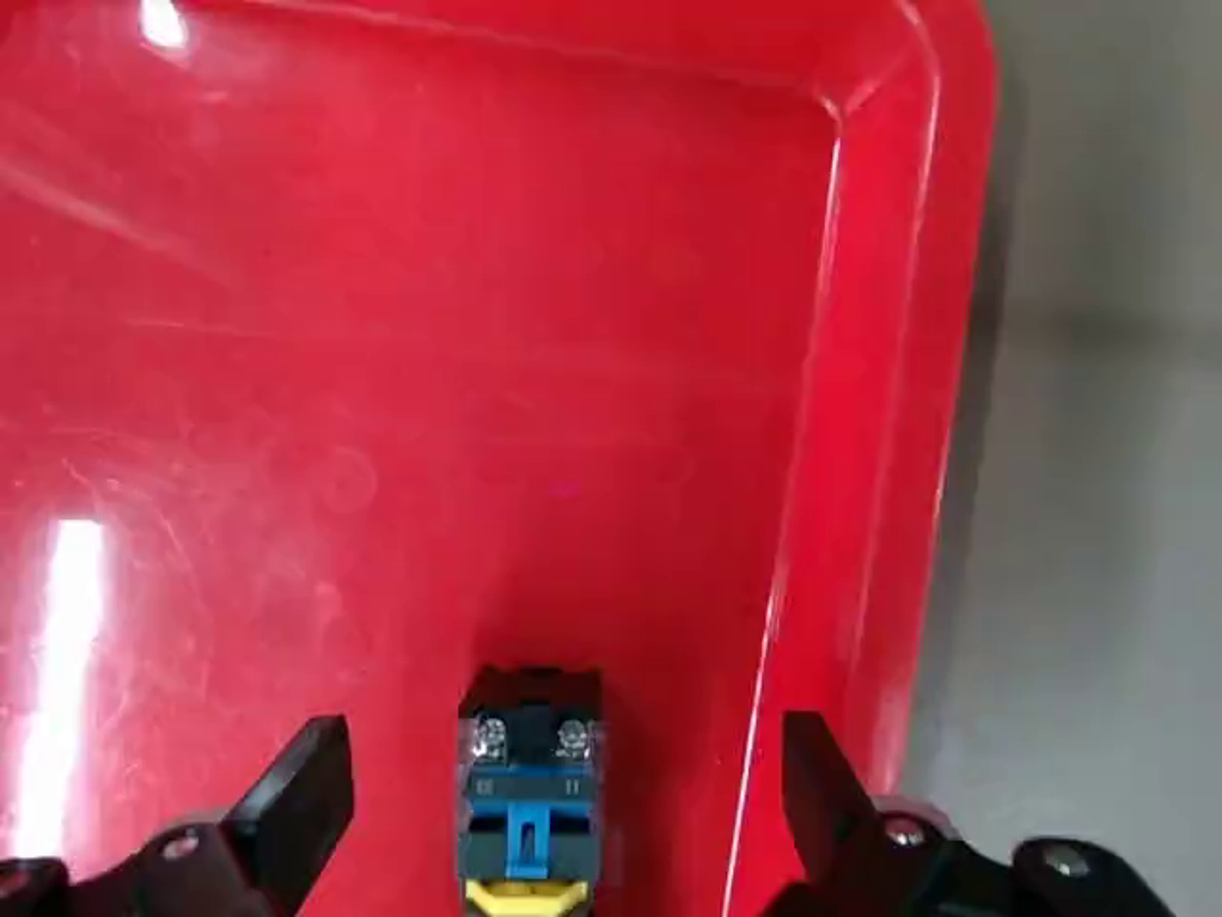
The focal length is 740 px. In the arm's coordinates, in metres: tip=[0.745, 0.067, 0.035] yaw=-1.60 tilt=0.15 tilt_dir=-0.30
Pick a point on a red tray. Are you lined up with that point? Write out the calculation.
Red tray: pixel (382, 285)
Where the gripper would land: (572, 720)
Error right in the image ≈ -0.047 m
Error up in the image ≈ 0.098 m
Image right, in the arm's axes = (cos(yaw), sin(yaw)) = (cos(-1.60), sin(-1.60)) = (-0.029, -1.000)
Image up, in the arm's axes = (-sin(yaw), cos(yaw)) = (1.000, -0.029)
Move = error right × image right + error up × image up = -0.047 × (-0.029, -1.000) + 0.098 × (1.000, -0.029) = (0.099, 0.044) m
Target = tip + move = (0.745, 0.067) + (0.099, 0.044) = (0.844, 0.111) m
Distance to move = √(0.099² + 0.044²) = 0.108 m
Lined up (within 0.02 m)? 0.108 ≥ 0.02, so no
